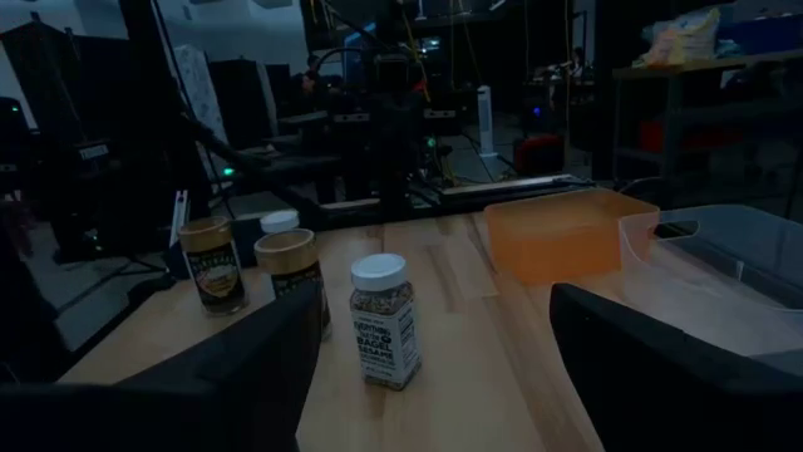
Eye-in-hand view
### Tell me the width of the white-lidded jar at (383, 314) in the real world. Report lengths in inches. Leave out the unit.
1.9

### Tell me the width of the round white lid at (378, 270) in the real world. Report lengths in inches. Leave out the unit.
1.7

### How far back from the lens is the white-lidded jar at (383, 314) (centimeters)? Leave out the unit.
32.1

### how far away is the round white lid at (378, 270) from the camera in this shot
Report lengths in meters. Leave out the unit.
0.322

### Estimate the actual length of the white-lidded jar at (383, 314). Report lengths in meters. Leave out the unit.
0.113

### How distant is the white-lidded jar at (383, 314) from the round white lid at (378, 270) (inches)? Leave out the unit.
1.4

